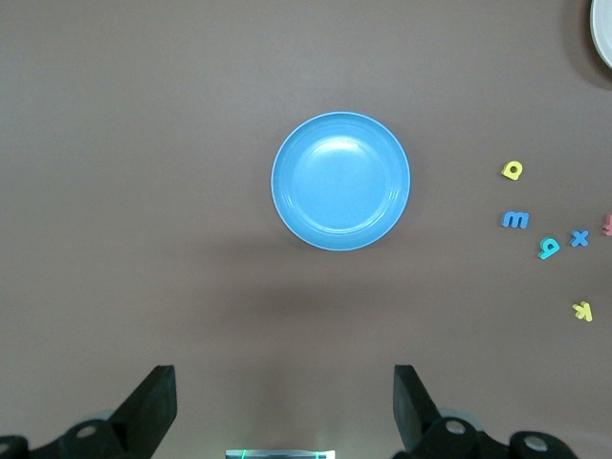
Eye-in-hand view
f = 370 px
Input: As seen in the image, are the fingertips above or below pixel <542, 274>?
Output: below
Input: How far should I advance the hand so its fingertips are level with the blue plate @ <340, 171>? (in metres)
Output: 0.385
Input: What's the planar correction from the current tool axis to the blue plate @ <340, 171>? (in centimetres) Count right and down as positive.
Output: [5.6, -11.9]
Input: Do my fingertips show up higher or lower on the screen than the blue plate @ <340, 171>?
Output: lower
